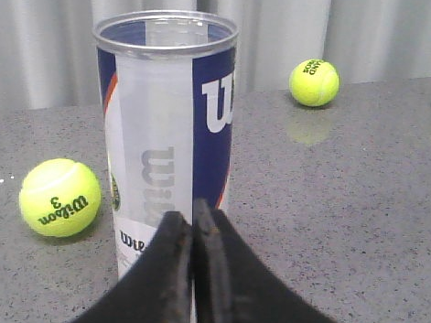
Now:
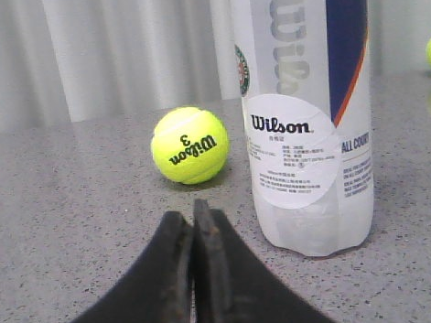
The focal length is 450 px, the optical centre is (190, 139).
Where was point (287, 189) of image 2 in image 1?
hidden
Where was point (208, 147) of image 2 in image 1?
[79, 208]
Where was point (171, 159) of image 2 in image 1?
[40, 219]
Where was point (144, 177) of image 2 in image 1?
[10, 219]
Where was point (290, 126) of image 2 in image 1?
hidden
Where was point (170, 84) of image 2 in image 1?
[45, 83]
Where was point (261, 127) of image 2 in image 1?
[128, 244]
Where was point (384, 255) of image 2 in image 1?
out of view
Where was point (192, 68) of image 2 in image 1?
[70, 66]
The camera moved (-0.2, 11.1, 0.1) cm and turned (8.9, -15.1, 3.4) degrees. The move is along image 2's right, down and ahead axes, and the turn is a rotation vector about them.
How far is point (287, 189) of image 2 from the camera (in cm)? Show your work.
Match in image 1: hidden, so can't triangulate
Depth by eye ≈ 26.0 cm
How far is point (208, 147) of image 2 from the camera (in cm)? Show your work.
Match in image 1: (79, 208)
Lens distortion: small
Without the rotation = (79, 208) rotated by (-8.9, 15.1, -3.4) degrees = (205, 282)
Disparity in y = 282 - 147 = 135 px
Pixels from centre = 282 - 139 = 143 px
Depth = (focal length · move down - pixels from centre · move ahead) / disparity = (450 · 11.1 - 143 · 0.1) / 135 = (4995 - 14.3) / 135 = 4980.7 / 135 = 36.9 cm
